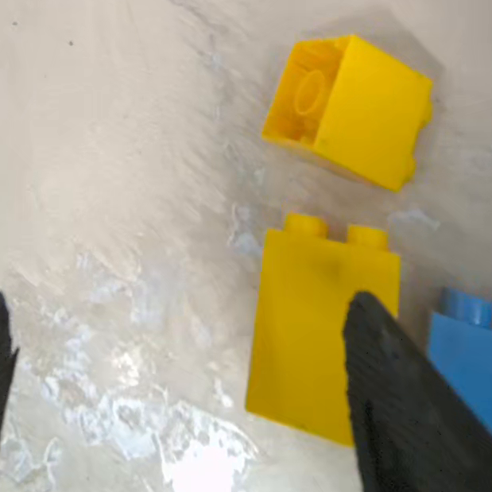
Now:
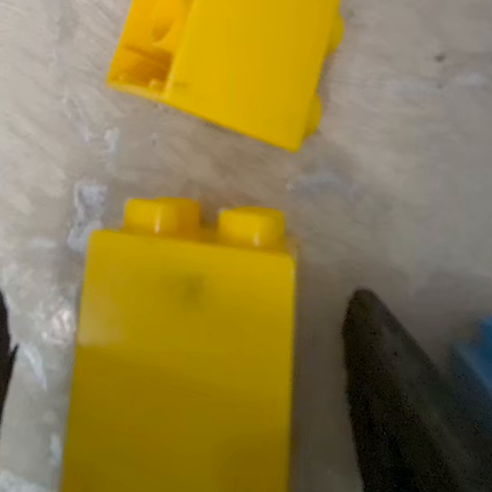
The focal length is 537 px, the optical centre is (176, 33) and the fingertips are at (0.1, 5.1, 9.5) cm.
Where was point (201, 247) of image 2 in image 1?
[340, 244]
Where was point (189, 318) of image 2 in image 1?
[332, 287]
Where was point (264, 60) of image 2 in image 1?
[378, 130]
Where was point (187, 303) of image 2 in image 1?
[330, 277]
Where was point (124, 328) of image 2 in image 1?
[289, 291]
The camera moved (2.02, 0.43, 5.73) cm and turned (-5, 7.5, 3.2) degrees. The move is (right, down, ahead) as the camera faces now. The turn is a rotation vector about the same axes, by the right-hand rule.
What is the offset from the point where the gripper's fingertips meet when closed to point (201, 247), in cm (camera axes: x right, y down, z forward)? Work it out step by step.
Match in image 1: (340, 244)
Lens distortion: small
Without the rotation = (340, 244) rotated by (5, -7.5, -3.2) degrees = (272, 179)
Shift in x = 272 - 201 = 71 px
Pixels from centre = 272 - 176 = 96 px
Depth = (focal length · move right - pixels from centre · move ahead) / shift = (537 · 2.02 - 96 · 5.73) / 71 = (1084.74 - 550.08) / 71 = 534.66 / 71 = 7.5 cm
Right of the camera ≈ 0.3 cm
Down from the camera ≈ 2.8 cm
Offset = (right, down, depth) - fingertips = (0.3, 2.8, 7.5) - (0.1, 5.1, 9.5) = (0.2, -2.3, -2.0) cm
If I closed now, would that point be between the fingertips? no
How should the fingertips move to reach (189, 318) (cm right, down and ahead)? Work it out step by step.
Match in image 1: (332, 287)
Lens distortion: small, but non-square pixels can throw off triangulation
Depth ≈ 7.8 cm
Right of the camera ≈ 0.2 cm
Down from the camera ≈ 3.9 cm
Offset = (right, down, depth) - fingertips = (0.2, 3.9, 7.8) - (0.1, 5.1, 9.5) = (0.1, -1.2, -1.7) cm
If I closed now, would that point be between the fingertips? no
